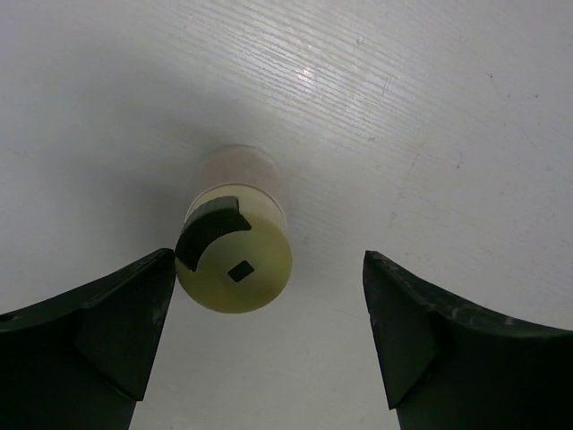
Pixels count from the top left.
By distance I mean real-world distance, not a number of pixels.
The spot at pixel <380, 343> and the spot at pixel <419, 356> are 0.04 m apart.
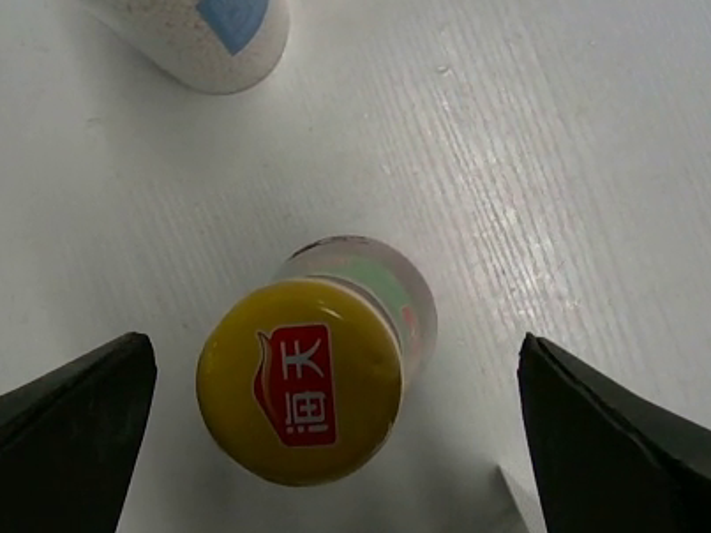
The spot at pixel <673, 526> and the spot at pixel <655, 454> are 0.01 m apart.
